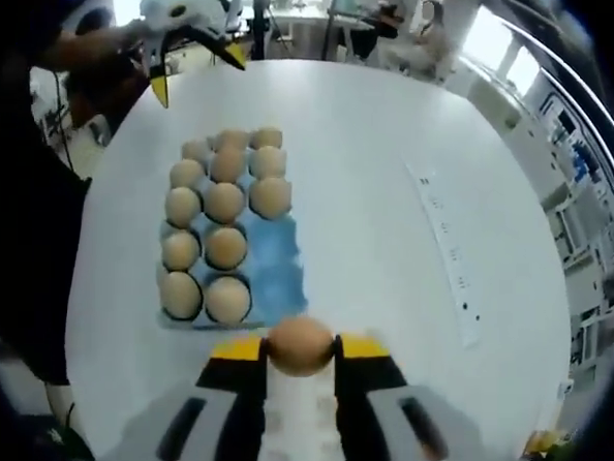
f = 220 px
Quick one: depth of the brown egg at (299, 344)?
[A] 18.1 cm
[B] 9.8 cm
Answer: [B] 9.8 cm
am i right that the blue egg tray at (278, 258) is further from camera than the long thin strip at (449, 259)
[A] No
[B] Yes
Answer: [A] No
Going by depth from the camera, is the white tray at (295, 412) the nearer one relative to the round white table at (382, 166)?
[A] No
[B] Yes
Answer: [B] Yes
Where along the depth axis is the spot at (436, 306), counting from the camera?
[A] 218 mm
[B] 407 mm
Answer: [A] 218 mm
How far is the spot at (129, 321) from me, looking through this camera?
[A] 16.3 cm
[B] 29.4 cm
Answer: [A] 16.3 cm
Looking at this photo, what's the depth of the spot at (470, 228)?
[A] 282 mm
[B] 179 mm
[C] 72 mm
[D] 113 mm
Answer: [A] 282 mm
